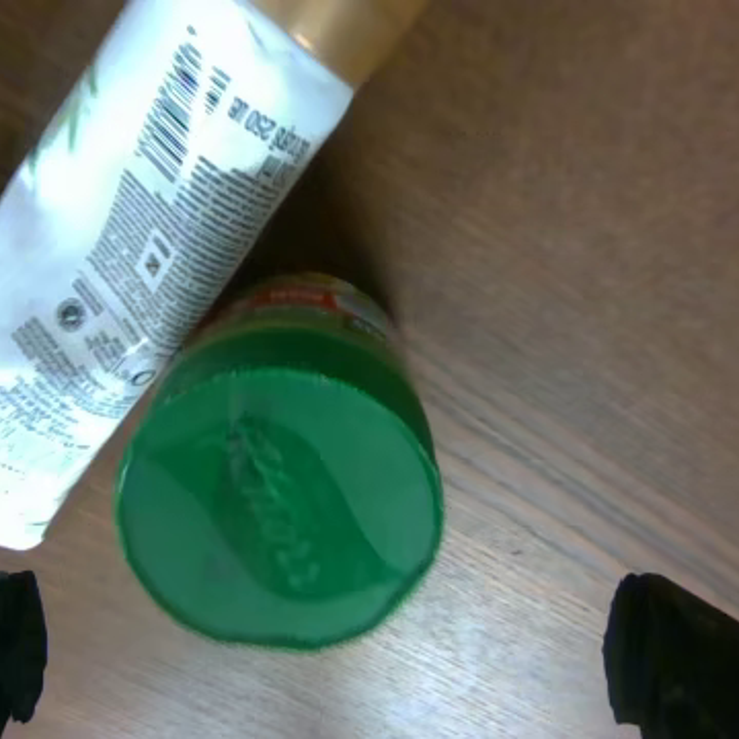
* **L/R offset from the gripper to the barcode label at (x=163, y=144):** 34 mm to the left
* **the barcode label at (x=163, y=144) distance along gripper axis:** 83 mm
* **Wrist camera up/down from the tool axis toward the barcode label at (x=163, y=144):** up
